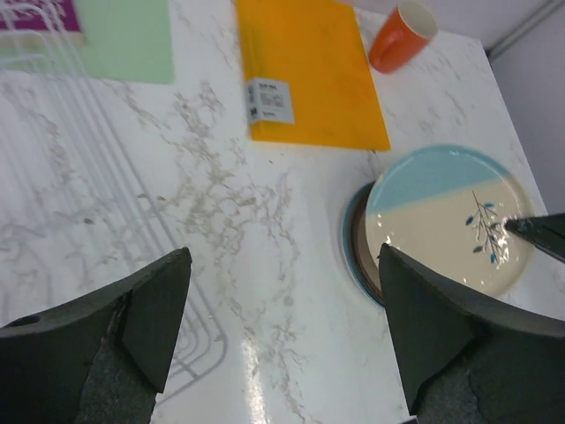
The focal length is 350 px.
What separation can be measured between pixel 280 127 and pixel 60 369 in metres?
0.448

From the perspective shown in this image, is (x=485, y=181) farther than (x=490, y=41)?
No

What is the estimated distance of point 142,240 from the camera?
38.3 centimetres

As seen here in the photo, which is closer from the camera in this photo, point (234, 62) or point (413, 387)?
point (413, 387)

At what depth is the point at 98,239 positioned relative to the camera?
36.7cm

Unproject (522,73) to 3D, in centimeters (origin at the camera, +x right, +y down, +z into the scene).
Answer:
(54.4, -32.3, 79.2)

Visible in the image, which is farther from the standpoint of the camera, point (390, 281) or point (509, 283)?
point (509, 283)

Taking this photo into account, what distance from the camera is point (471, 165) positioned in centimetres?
43.7

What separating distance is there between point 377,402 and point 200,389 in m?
0.220

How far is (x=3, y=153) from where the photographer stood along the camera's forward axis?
1.176 feet

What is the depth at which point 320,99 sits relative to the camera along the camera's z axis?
545mm

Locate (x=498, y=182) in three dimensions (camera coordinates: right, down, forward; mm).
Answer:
(266, -39, 433)

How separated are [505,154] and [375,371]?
21.03 inches

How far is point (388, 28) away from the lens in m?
0.560

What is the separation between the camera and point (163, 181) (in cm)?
41.4

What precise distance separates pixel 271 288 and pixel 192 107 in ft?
0.852

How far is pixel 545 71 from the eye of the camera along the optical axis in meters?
0.749
